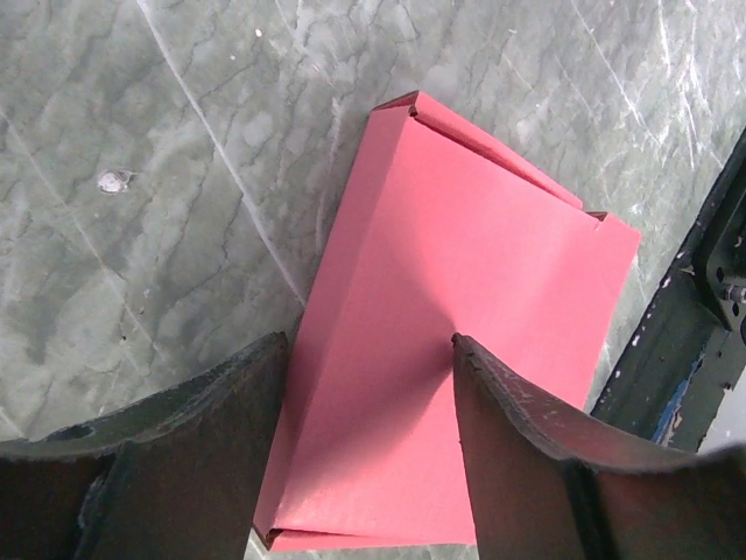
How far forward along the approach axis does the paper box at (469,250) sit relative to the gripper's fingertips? Roughly 23 millimetres.
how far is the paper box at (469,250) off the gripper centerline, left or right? 32 millimetres right.
